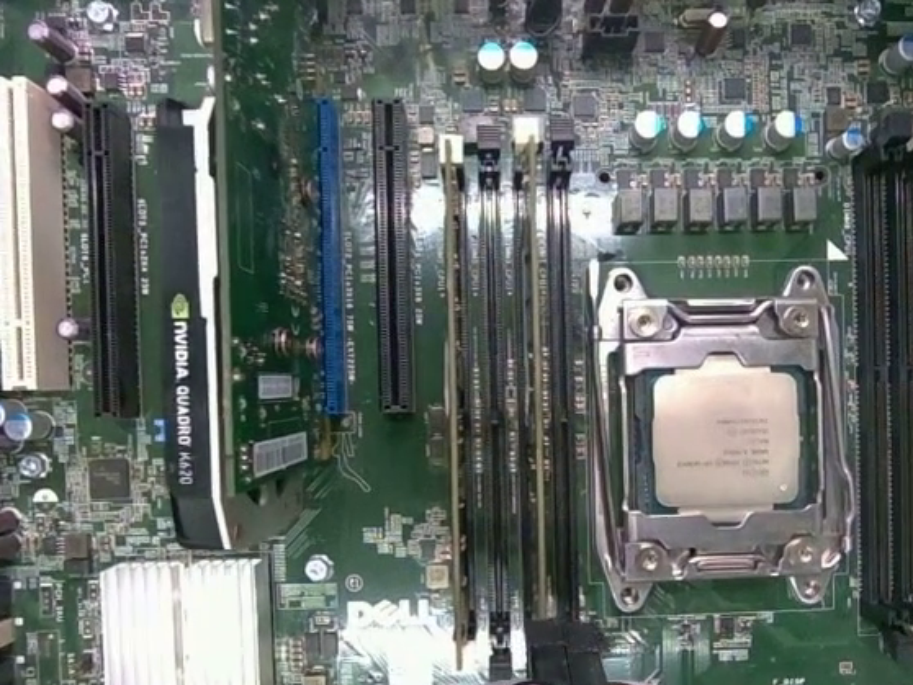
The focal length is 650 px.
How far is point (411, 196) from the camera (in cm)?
19.2
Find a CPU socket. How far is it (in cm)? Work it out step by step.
Pixel: (720, 434)
Edge pixels: (722, 299), (722, 577)
Size in pixels = 577 - 299 = 278 px
Physical size ~ 8.2 cm
Depth = focal length * physical size / size in pixels = 650 * 8.2 / 278 = 19.2 cm
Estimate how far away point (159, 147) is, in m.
0.122
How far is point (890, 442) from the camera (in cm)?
19.8
